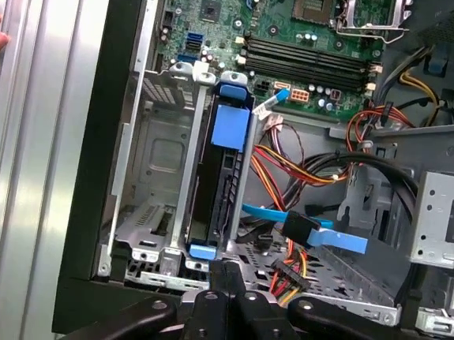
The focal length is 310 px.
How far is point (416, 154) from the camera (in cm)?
26.4
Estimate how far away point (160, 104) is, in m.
0.350
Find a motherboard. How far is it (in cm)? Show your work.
Pixel: (256, 18)
Endpoints: (164, 7), (383, 44)
Size in pixels = sqrt((383 - 164)^2 + (44 - 7)^2) = 222 px
Physical size ≈ 24.6 cm
Depth = focal length * physical size / size in pixels = 310 * 24.6 / 222 = 34.4 cm
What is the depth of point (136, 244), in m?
0.207
